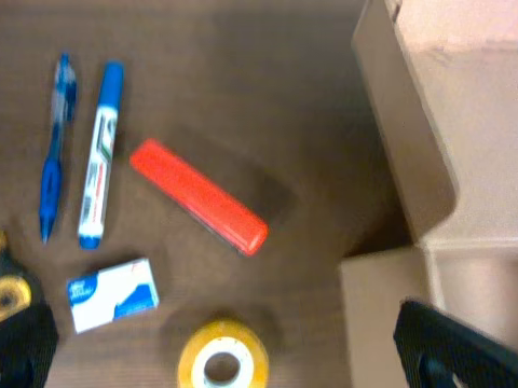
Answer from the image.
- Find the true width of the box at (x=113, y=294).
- roughly 32 mm
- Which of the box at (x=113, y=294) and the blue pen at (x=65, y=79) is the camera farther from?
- the blue pen
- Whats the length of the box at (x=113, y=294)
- roughly 54 mm
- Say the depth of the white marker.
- roughly 233 mm
